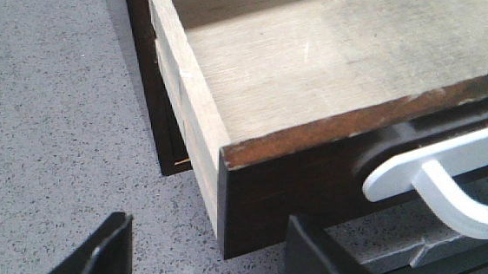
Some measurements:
Prompt: How far apart are the fingertips and the white curved handle located at (465, 215)? A rough figure will do.
Response: 10 cm

Prompt: Gripper needs to go left or right to reach the drawer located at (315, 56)?
Response: right

Prompt: In the wrist-mounted camera's frame, is an up or a down shift needed to point at the drawer?
Response: up

